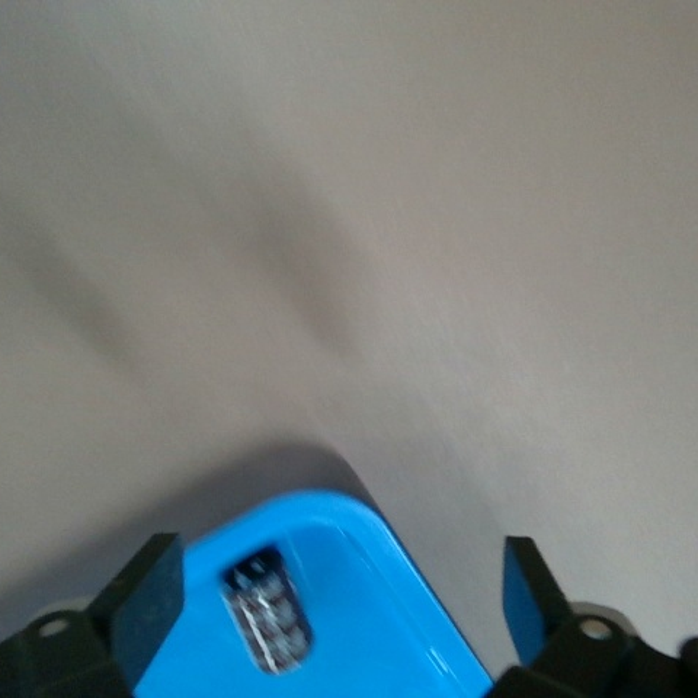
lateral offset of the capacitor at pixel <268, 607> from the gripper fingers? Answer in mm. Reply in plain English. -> To line the gripper up with the capacitor at pixel <268, 607>, it needs to move 37mm left.
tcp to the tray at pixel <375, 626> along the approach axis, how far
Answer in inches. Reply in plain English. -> Along the gripper's pointing direction, the tray at pixel <375, 626> lies ahead of the fingertips by 4.5in.
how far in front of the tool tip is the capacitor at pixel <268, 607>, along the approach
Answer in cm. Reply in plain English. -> The approach depth from the fingertips to the capacitor at pixel <268, 607> is about 7.3cm.
